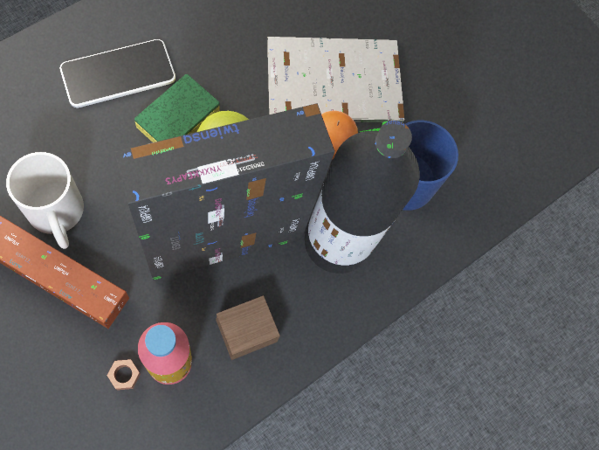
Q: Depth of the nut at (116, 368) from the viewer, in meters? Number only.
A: 0.82
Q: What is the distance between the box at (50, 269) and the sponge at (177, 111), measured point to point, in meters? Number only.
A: 0.26
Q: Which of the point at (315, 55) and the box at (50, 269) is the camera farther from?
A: point at (315, 55)
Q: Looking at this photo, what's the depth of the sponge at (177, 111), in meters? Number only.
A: 0.93
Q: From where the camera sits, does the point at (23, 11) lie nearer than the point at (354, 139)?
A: nope
